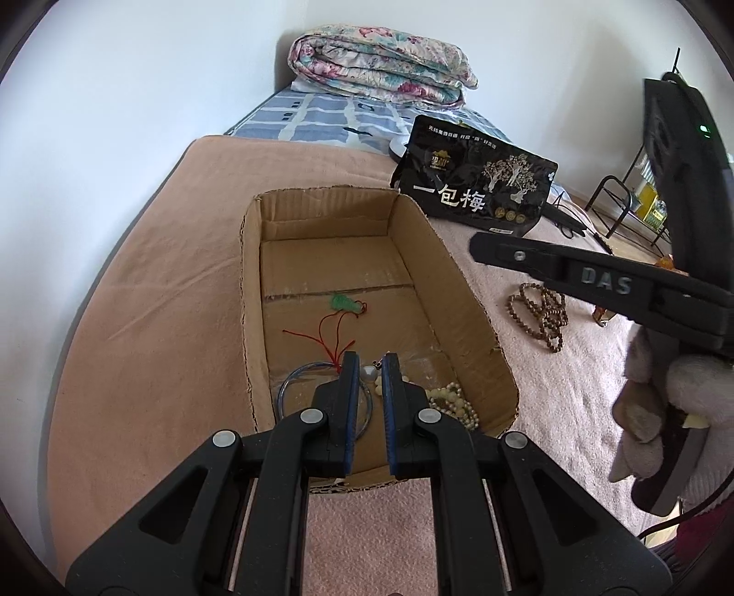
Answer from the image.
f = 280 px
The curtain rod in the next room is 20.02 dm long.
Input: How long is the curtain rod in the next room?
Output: 20.02 dm
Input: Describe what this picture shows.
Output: A black gripper reaches toward an open container holding some jewellery on a bed, with a black printed bag and folded bedding behind it.
Input: The open cardboard box at (x=464, y=294) from pixel (x=375, y=514), distance? Reply in plain English.
Output: Straight-line distance, the open cardboard box at (x=464, y=294) to pixel (x=375, y=514): 7.5 inches.
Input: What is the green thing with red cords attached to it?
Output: A green pendant
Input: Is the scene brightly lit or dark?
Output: The scene is brightly lit.
